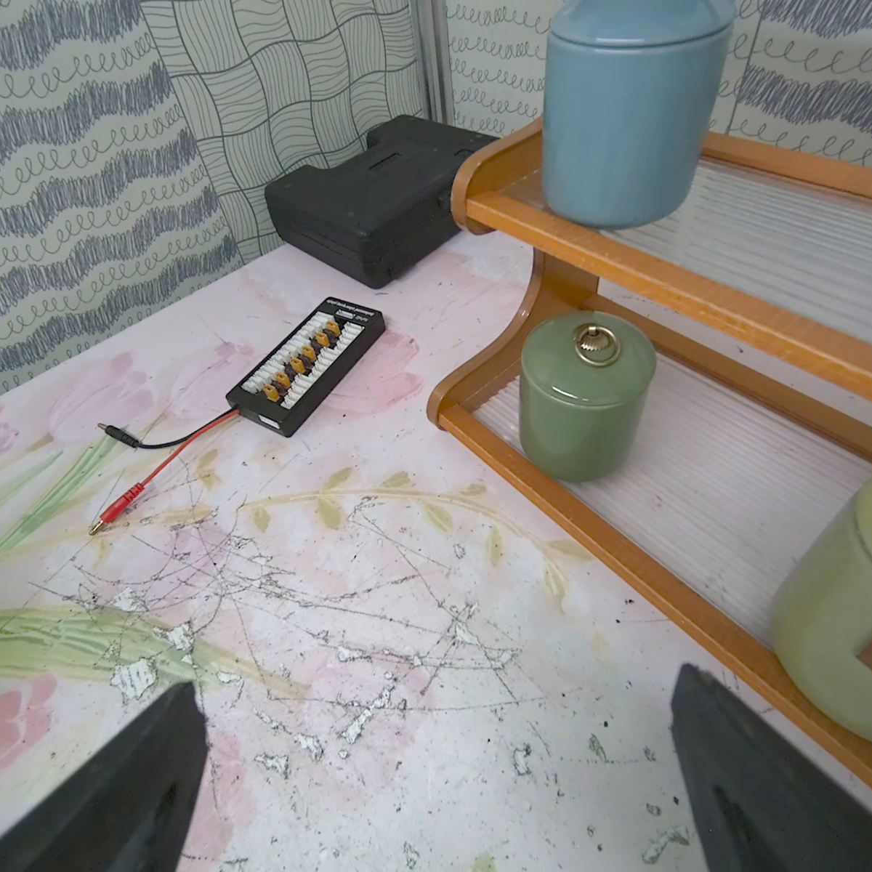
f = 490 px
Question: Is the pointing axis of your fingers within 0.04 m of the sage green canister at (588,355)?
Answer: no

